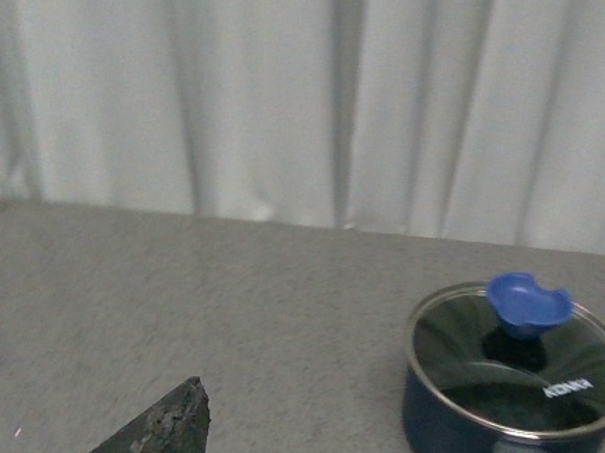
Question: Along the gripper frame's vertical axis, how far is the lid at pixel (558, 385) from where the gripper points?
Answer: You'd move 7.4 in down.

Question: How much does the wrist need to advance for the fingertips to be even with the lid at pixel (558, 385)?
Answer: 9.3 in or so.

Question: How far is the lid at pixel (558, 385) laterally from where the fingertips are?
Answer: Should be 4.6 in right.

